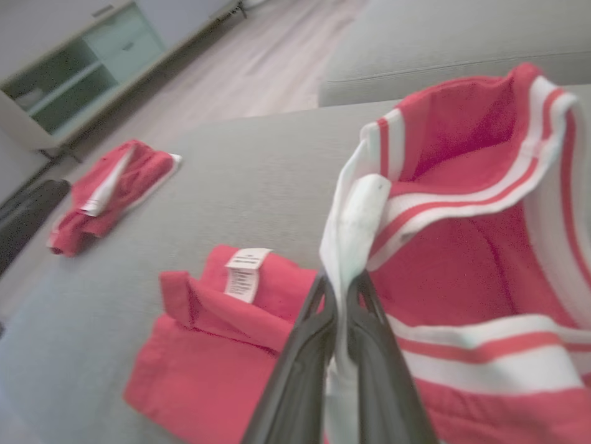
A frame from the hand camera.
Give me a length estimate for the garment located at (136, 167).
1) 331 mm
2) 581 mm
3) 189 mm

3

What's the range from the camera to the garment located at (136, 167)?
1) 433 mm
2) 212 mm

1

